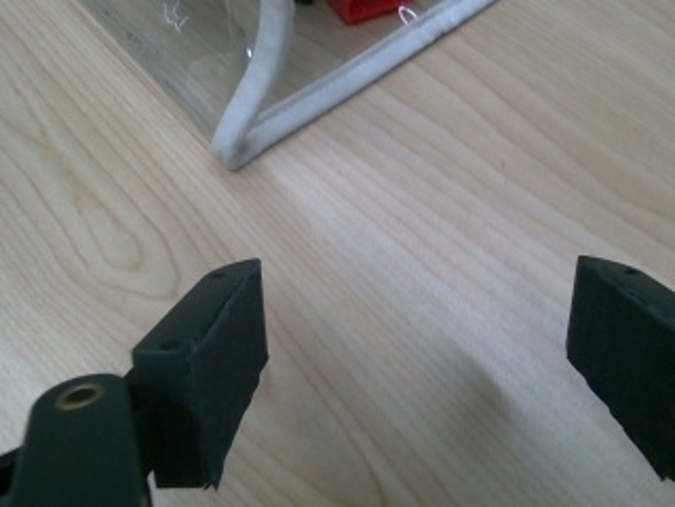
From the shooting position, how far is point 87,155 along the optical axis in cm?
14.8

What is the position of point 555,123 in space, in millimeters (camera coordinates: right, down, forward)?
(79, -47, 160)

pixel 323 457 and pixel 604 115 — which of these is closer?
pixel 323 457

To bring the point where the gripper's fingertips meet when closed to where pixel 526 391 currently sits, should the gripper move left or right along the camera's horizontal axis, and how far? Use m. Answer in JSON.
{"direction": "right", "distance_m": 0.031}

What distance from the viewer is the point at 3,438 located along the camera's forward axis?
11.3cm

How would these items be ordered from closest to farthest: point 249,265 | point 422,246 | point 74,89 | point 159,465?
1. point 159,465
2. point 249,265
3. point 422,246
4. point 74,89

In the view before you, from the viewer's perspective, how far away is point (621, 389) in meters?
0.075

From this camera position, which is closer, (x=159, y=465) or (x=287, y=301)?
(x=159, y=465)

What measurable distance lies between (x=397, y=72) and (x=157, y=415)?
0.470 ft

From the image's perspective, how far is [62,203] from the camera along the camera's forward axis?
0.459 feet

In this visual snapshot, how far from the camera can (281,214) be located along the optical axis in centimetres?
14.0

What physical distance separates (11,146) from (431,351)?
140mm

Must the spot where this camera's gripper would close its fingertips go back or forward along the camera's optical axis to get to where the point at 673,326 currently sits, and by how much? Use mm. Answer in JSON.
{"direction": "back", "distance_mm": 48}

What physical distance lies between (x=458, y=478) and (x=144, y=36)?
0.578 ft

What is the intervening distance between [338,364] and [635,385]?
0.230ft

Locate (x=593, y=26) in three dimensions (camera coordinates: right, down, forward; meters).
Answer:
(0.108, -0.096, 0.184)

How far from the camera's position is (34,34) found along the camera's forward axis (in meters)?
0.170

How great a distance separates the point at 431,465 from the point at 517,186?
0.296ft

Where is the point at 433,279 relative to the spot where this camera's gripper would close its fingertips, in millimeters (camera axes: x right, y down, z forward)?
(9, 1, 21)

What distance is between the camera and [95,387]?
6.4 centimetres

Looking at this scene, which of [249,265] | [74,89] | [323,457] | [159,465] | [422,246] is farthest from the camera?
[74,89]

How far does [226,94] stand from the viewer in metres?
0.160

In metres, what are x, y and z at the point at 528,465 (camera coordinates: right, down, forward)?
(0.048, 0.053, 0.111)

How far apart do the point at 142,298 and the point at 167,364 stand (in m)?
0.070

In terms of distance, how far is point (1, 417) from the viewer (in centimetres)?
11.5

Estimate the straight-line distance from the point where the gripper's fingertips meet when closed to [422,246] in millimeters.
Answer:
28

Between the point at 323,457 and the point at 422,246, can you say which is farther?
the point at 422,246
